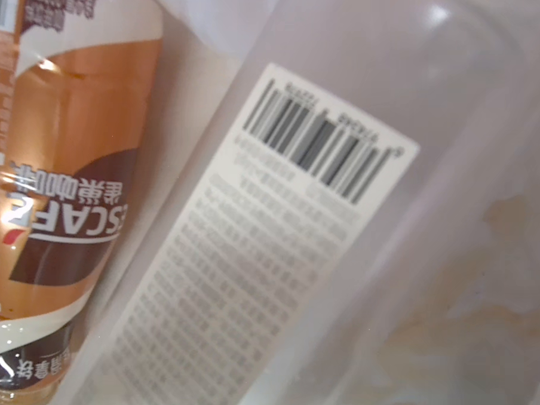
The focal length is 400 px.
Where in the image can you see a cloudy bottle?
(264, 301)

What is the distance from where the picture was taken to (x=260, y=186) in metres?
0.081

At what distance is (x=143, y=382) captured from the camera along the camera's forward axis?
3.30 inches

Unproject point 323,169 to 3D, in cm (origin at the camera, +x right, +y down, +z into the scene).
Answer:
(0.9, -0.5, 7.7)

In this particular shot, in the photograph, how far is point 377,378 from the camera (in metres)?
0.124

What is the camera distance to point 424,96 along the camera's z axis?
0.076 m

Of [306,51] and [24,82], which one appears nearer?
[306,51]

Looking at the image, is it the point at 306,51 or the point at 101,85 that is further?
the point at 101,85

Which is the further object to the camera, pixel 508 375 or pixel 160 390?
pixel 508 375

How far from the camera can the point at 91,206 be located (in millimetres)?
119

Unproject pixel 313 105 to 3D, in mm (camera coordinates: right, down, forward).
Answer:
(7, -17, 79)

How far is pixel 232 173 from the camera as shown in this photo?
0.083 metres

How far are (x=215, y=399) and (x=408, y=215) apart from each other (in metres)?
0.050

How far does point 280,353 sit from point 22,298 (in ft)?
0.303

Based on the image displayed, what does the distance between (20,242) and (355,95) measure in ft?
0.332

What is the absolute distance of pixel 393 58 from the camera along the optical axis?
0.079 metres

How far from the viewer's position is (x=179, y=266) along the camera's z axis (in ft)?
0.277

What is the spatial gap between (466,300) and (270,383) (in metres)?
0.069
